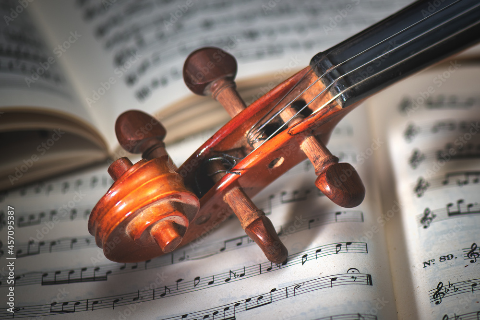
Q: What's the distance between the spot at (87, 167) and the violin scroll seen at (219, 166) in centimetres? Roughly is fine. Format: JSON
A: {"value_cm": 10}
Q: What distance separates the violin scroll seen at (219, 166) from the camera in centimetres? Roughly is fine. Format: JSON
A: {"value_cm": 26}
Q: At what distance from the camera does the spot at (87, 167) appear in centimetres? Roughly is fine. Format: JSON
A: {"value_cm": 33}
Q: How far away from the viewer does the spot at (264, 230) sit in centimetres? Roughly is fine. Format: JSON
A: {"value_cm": 25}
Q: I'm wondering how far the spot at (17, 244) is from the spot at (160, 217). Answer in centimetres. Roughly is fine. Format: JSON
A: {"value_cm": 10}
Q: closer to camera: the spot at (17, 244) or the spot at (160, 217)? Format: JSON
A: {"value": "spot at (160, 217)"}
